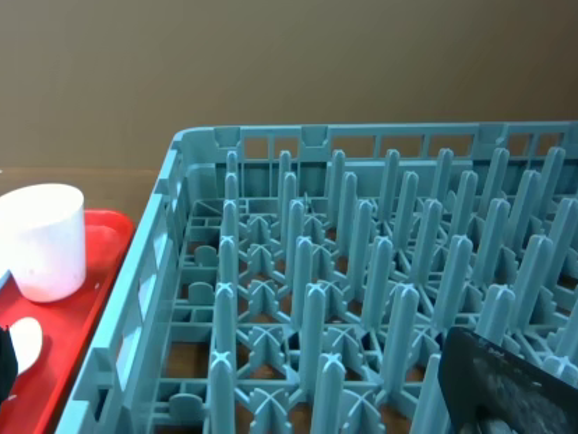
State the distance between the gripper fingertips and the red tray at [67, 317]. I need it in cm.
It's 30.9 cm.

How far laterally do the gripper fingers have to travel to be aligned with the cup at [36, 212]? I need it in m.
0.156 m to the left to line up with the cup at [36, 212].

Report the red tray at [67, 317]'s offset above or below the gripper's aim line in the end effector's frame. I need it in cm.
The TCP, moving up or down in the tool frame to center on the red tray at [67, 317], needs to go 18.2 cm down.

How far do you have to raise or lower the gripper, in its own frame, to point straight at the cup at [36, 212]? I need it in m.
The up/down move of the end effector in its own frame that lines it up with the cup at [36, 212] is 0.107 m down.

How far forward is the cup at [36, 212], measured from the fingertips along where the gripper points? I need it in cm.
About 25.5 cm.

